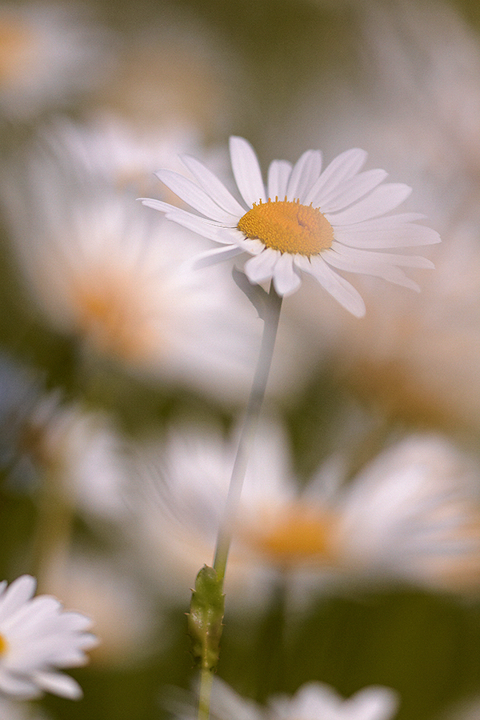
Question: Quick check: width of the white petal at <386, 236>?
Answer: approximately 0.2 in

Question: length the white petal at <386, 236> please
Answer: approximately 0.6 in

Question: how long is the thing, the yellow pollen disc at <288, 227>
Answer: approximately 0.6 in

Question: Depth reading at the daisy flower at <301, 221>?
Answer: approximately 7.8 in

